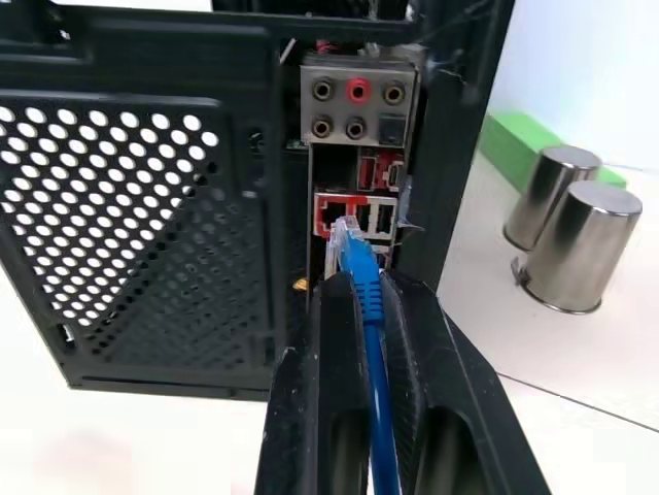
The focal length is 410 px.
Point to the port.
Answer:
(332,216)

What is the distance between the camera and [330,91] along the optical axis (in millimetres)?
135

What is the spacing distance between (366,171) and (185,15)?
0.257 ft

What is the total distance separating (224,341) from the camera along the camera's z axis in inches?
8.19

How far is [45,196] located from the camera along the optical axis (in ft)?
0.52

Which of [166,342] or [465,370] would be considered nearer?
[465,370]

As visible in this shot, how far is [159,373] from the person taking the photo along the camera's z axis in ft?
0.74

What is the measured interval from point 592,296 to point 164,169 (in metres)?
0.32

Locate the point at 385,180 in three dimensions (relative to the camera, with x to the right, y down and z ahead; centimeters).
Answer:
(2.3, -2.6, 15.6)

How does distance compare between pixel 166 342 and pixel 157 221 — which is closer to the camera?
pixel 157 221

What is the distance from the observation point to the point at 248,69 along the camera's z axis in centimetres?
13.0

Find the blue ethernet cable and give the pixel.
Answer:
(373, 372)

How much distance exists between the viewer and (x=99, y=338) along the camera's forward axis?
20.8 cm

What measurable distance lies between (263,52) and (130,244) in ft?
0.33

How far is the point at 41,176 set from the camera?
6.09 inches

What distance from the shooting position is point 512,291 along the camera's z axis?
1.083ft

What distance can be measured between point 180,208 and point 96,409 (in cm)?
14.3

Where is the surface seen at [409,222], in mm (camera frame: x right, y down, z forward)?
(34, -10, 164)

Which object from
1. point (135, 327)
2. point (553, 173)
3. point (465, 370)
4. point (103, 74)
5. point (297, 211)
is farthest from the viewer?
point (553, 173)
